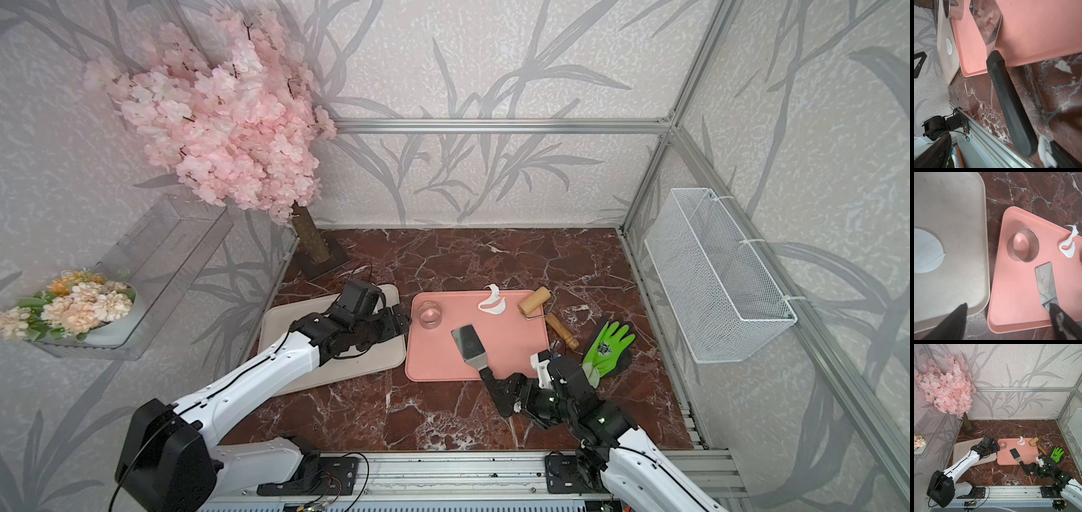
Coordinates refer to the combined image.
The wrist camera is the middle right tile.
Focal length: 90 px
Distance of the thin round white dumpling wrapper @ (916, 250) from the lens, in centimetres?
16.9 centimetres
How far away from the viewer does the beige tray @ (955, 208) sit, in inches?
7.4 inches
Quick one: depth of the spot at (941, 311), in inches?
7.1 inches
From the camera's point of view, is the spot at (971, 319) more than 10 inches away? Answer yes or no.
no
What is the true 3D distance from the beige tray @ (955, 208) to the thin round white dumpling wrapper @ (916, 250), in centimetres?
9.5 centimetres
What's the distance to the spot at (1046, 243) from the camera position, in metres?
0.262 metres
